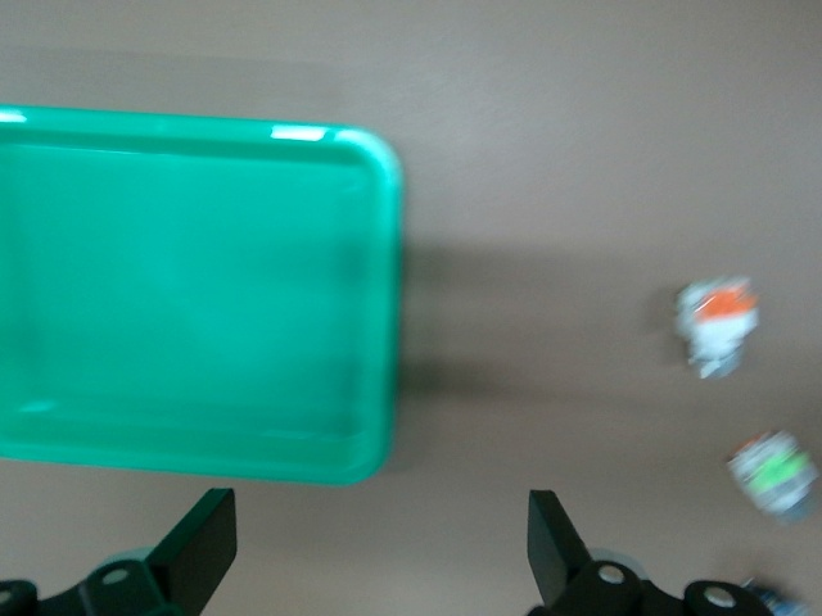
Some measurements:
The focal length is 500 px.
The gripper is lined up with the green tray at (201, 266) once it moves fifteen centimetres to the left and eight centimetres up.
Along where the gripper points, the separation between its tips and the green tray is twenty-two centimetres.
